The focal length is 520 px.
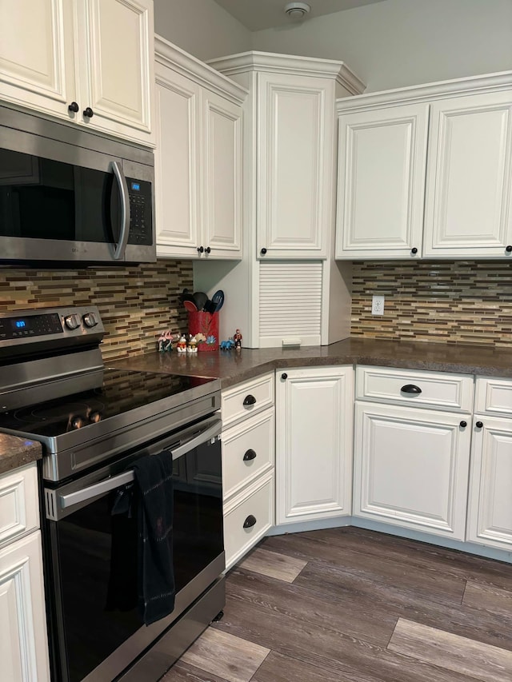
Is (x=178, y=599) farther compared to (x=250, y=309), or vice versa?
(x=250, y=309)

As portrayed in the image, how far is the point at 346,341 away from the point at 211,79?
1.51m

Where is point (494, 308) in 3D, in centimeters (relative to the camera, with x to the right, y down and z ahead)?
(126, -17, 274)

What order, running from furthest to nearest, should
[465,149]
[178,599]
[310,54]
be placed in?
1. [310,54]
2. [465,149]
3. [178,599]

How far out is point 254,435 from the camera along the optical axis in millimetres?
2252

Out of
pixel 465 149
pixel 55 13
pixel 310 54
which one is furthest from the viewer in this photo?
pixel 310 54

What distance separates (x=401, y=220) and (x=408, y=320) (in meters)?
0.61

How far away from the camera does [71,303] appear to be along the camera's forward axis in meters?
2.04

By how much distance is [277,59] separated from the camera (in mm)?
2506

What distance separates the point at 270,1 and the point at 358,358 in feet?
6.70

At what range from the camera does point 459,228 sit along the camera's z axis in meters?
2.51

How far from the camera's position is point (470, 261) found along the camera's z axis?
277 centimetres

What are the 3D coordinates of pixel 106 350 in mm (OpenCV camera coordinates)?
(-646, 41, 2234)

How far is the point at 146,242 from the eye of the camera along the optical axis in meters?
1.90

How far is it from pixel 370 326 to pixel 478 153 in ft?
3.54

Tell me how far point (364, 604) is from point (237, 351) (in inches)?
49.2

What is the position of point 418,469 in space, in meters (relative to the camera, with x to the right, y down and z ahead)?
(0.75, 0.60, 2.41)

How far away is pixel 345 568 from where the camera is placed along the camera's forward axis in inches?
89.9

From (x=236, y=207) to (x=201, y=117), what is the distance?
0.46 metres

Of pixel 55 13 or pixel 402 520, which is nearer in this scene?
pixel 55 13

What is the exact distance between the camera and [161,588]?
1.50 meters

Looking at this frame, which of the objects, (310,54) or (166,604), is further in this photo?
(310,54)

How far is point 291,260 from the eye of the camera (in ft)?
8.88
